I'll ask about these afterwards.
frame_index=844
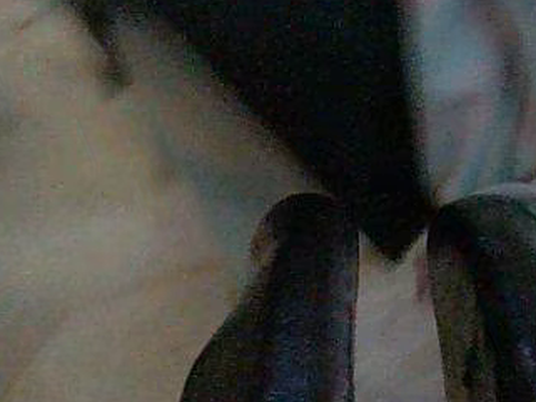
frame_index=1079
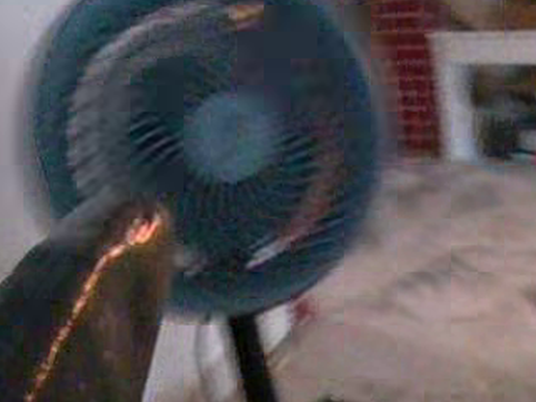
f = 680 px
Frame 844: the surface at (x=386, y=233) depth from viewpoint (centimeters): 10.2
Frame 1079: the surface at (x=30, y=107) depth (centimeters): 46.3
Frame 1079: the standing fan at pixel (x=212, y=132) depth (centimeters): 48.6
